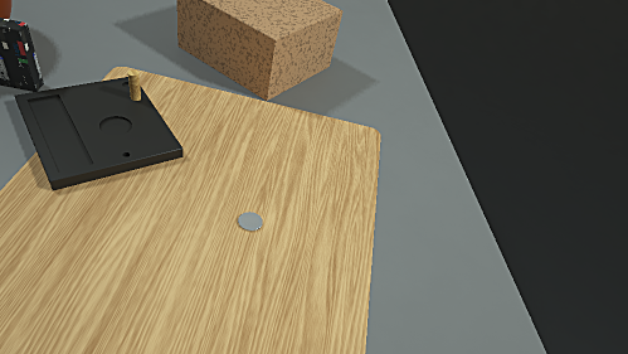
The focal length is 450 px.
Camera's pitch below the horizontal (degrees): 41°
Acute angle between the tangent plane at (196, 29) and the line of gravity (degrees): 0°
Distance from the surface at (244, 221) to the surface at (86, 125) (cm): 20.1 cm
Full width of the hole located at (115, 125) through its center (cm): 3.3 cm
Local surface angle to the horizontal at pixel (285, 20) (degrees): 0°
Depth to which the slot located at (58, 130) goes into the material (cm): 0.3 cm
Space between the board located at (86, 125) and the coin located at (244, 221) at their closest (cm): 10.1 cm
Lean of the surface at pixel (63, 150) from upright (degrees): 90°
